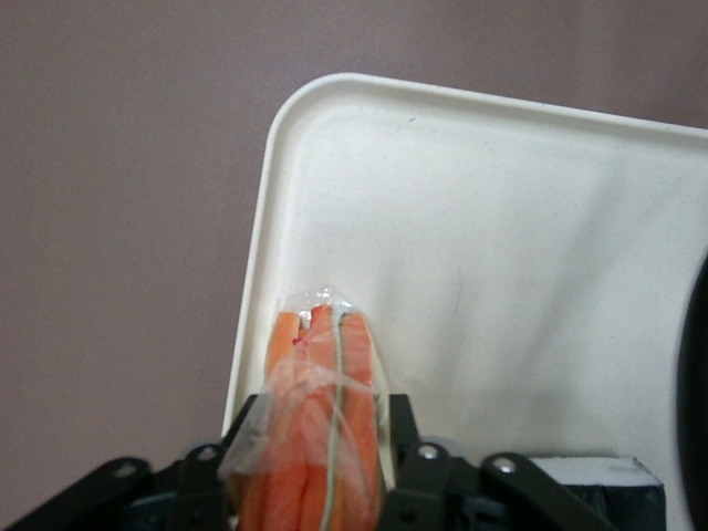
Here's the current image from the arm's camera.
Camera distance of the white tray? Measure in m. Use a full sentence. In this image, the depth of the white tray is roughly 0.187 m.
